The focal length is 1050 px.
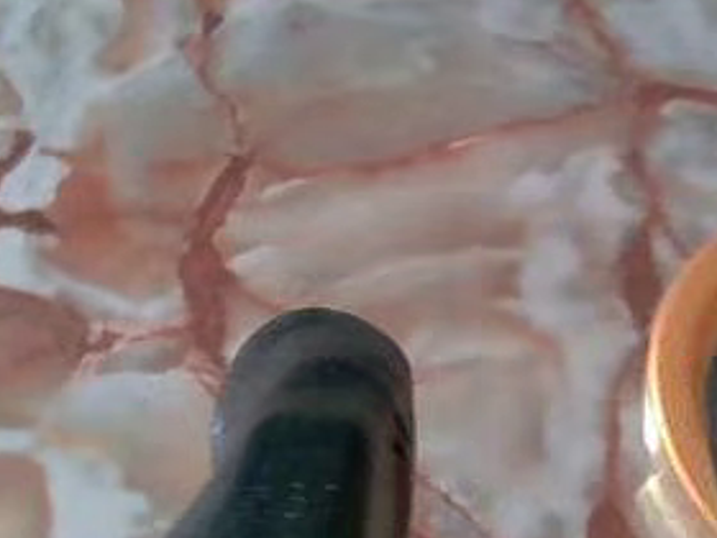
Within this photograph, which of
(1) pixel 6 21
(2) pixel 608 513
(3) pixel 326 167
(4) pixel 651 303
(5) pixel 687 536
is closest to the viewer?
(5) pixel 687 536

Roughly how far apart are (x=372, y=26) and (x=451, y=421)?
0.189 meters

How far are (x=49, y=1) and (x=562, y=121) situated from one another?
22.2 cm

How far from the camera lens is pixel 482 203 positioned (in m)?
0.363

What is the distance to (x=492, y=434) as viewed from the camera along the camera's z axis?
304 mm

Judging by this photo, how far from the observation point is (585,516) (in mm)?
285

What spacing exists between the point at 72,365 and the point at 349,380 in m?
0.257

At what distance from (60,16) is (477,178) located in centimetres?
19.4

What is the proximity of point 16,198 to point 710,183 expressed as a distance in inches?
9.70

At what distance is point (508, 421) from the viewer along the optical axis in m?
0.307

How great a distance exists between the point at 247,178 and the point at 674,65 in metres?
0.173

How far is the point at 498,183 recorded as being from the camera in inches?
14.52

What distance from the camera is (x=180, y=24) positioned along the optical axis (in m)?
0.438

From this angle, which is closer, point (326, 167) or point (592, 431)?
point (592, 431)

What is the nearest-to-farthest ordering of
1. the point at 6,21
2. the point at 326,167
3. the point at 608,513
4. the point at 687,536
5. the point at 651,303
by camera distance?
the point at 687,536 → the point at 608,513 → the point at 651,303 → the point at 326,167 → the point at 6,21

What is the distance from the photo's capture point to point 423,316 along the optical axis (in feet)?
1.095

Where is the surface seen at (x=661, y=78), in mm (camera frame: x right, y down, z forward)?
(120, -75, 398)

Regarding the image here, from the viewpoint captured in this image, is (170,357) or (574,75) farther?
(574,75)

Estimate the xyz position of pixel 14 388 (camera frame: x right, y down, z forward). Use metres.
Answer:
(-0.104, 0.037, 0.330)

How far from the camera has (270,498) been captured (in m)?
0.071

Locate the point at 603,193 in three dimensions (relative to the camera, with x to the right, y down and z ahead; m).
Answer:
(0.088, -0.027, 0.361)

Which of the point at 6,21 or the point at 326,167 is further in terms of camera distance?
the point at 6,21

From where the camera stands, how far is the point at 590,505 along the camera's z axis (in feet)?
0.941
